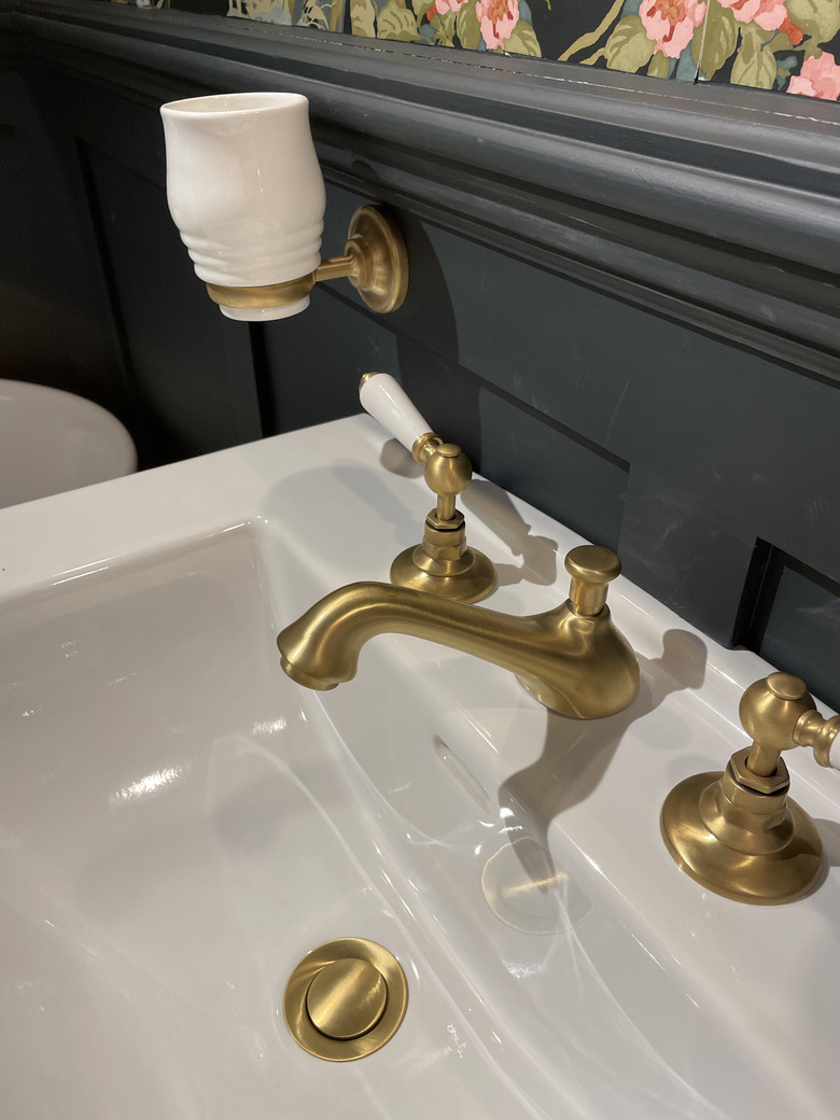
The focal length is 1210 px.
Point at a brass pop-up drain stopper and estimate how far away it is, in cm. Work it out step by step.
Pixel: (345, 999)
Opposite edges: (298, 1044), (392, 955)
Apparent size = √((392 − 298)² + (1044 − 955)²) = 129 px
Physical size ≈ 5.5 cm
Depth = focal length × physical size ÷ apparent size = 1210 × 5.5 ÷ 129 = 51.6 cm
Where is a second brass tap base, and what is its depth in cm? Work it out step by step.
Pixel: (733, 863)
Opposite edges: (662, 814), (816, 879)
Apparent size = √((816 − 662)² + (879 − 814)²) = 167 px
Physical size ≈ 6.1 cm
Depth = focal length × physical size ÷ apparent size = 1210 × 6.1 ÷ 167 = 44.2 cm
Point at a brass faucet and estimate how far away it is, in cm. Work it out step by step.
Pixel: (519, 645)
Opposite edges: (283, 632), (629, 648)
Apparent size = √((629 − 283)² + (648 − 632)²) = 346 px
Physical size ≈ 13.2 cm
Depth = focal length × physical size ÷ apparent size = 1210 × 13.2 ÷ 346 = 46.2 cm
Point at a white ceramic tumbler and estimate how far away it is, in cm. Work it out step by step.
Pixel: (246, 192)
Opposite edges: (223, 93), (275, 317)
Apparent size = √((275 − 223)² + (317 − 93)²) = 230 px
Physical size ≈ 10.1 cm
Depth = focal length × physical size ÷ apparent size = 1210 × 10.1 ÷ 230 = 53.1 cm
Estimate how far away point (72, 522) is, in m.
0.610
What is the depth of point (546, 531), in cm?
60.2
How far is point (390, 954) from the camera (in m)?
0.525
